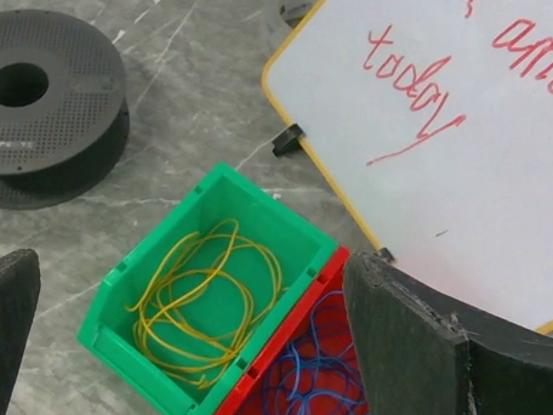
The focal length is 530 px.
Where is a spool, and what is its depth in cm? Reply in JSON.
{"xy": [17, 112], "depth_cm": 47.6}
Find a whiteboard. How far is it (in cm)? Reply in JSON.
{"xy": [489, 78], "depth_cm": 41.4}
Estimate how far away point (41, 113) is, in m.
0.476
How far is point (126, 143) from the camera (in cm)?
54.6
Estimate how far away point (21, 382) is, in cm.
42.4
